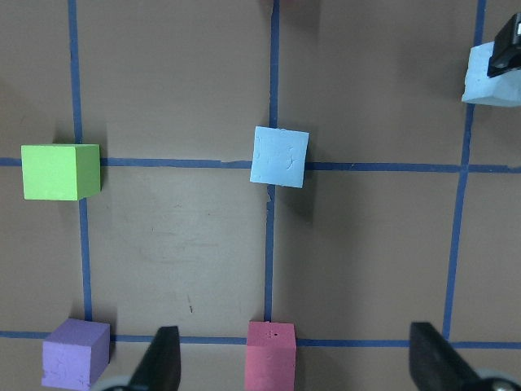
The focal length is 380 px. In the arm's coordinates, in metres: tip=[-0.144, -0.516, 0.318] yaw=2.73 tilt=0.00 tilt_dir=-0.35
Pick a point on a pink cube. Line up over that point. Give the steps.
Pink cube: at (272, 342)
Going straight down, the gripper lands at: (274, 213)
Error right in the picture ≈ -0.007 m
Error up in the picture ≈ -0.151 m
Picture right, in the arm's axes = (cos(yaw), sin(yaw)) = (cos(2.73), sin(2.73)) = (-0.916, 0.400)
Picture up, in the arm's axes = (-sin(yaw), cos(yaw)) = (-0.400, -0.916)
Move = error right × picture right + error up × picture up = -0.007 × (-0.916, 0.400) + (-0.151) × (-0.400, -0.916) = (0.067, 0.136) m
Target = tip + move = (-0.144, -0.516) + (0.067, 0.136) = (-0.077, -0.380) m
Length of the move = √(0.067² + 0.136²) = 0.152 m
Lined up before moving (within 0.02 m)? 0.152 ≥ 0.02, so no
